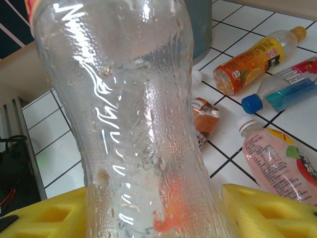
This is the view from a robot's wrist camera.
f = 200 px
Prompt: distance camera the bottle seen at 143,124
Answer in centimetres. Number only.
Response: 7.2

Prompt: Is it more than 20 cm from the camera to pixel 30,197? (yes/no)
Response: yes

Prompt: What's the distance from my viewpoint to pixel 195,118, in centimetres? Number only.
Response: 32.1

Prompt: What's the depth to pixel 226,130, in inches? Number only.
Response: 13.9

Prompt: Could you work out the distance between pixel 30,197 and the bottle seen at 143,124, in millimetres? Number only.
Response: 411

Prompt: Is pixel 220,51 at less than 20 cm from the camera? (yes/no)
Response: no

